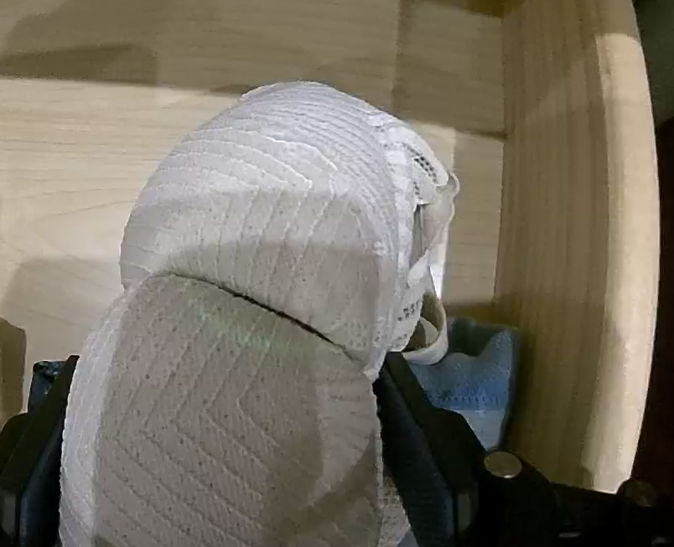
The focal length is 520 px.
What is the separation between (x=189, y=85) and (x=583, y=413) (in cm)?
15.9

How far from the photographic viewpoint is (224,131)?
3.98 inches

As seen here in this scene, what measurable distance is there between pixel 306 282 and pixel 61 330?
0.359ft

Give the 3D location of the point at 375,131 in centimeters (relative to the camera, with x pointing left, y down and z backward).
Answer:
(-0.9, -3.0, -10.8)

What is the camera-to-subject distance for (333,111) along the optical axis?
10.5cm

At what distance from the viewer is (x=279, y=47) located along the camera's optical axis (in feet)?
0.571

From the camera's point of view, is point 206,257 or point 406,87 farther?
point 406,87

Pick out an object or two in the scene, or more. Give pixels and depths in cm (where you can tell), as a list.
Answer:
- folded white lace bra (236,377)
- wooden drawer (563,167): 12.3 cm
- blue garment (479,377)

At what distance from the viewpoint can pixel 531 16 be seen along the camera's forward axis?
14.8 cm

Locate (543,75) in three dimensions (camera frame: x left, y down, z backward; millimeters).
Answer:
(-64, -56, -138)

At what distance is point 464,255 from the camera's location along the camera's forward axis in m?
0.169

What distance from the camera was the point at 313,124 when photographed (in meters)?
0.102

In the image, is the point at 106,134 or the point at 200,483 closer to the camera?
the point at 200,483

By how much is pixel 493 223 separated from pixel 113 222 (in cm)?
12.8

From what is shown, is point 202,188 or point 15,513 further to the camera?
point 202,188

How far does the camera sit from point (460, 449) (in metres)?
0.084

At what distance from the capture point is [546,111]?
0.136 m

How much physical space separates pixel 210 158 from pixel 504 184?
0.110 meters
